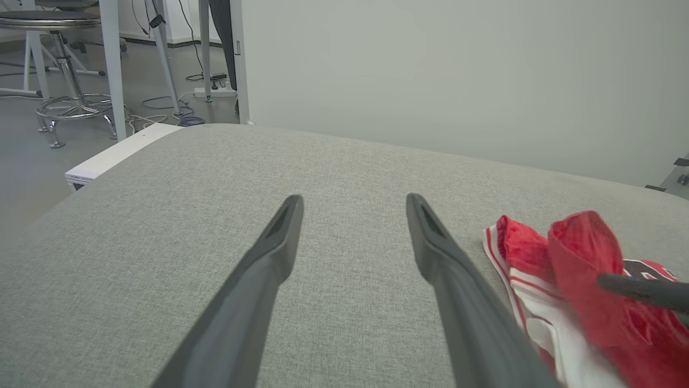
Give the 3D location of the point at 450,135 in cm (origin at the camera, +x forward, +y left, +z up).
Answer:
(69.6, -28.4, 12.9)

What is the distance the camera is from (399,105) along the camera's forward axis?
26.59 inches

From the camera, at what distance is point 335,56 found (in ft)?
2.086

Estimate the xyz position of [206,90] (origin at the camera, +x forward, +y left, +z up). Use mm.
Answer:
(1516, 796, 542)

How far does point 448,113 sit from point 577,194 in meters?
0.342

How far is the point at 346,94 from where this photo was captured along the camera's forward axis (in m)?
0.682

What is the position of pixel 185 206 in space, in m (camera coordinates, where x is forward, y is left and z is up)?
(0.284, 0.173, -0.025)

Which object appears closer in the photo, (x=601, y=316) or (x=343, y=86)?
(x=601, y=316)

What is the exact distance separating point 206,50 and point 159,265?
1.489m

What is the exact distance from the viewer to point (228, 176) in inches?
13.19

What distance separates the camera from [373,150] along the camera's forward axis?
448mm

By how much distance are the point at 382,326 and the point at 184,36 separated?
3.296m

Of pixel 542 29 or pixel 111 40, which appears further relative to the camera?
pixel 111 40

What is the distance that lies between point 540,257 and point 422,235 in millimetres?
219

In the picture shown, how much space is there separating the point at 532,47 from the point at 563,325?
0.593m

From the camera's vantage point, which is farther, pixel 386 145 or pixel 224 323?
pixel 386 145

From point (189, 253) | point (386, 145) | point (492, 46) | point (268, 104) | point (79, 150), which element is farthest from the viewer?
point (79, 150)

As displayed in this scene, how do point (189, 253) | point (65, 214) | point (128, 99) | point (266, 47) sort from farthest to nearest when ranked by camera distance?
point (128, 99), point (266, 47), point (65, 214), point (189, 253)

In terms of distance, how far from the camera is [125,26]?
2.438 meters

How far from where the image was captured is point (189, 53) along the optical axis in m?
2.473

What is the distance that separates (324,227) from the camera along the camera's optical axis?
0.904ft

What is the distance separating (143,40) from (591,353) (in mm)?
3517

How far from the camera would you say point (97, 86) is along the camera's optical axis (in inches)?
59.43
